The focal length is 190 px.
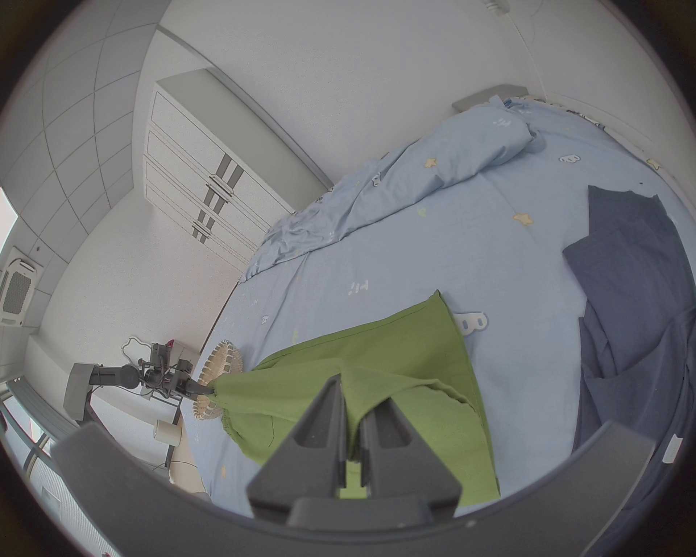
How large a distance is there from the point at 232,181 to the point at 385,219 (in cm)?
129.3

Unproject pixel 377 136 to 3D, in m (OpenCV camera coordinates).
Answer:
(0.224, -1.041, 1.162)

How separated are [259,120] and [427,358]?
186.8 centimetres

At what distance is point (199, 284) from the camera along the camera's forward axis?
107.07 inches

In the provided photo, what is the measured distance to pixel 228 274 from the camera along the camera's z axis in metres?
2.547

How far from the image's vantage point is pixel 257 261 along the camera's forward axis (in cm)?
101.7

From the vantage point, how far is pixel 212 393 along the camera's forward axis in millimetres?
344

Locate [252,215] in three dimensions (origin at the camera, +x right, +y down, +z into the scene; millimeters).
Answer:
(-799, -535, 1438)

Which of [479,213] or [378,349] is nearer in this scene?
[378,349]

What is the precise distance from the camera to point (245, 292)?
1032 millimetres

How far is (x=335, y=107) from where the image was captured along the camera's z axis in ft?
3.431

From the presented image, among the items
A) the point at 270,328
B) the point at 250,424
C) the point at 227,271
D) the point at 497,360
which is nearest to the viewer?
the point at 497,360

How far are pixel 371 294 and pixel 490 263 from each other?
0.216m

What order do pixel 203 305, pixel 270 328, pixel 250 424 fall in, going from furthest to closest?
pixel 203 305, pixel 270 328, pixel 250 424

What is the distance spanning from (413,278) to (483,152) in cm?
34.9

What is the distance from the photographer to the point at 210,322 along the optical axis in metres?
2.953

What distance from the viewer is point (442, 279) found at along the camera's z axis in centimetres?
28.1

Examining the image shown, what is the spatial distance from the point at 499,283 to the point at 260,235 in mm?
1791

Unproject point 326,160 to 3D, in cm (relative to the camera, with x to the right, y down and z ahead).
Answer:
(-17.2, -100.5, 142.3)

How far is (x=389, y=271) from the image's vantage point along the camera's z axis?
36.8 centimetres

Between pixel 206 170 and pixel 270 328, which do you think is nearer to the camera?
pixel 270 328

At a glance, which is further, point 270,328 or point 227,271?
point 227,271

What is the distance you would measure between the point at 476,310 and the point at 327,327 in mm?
279
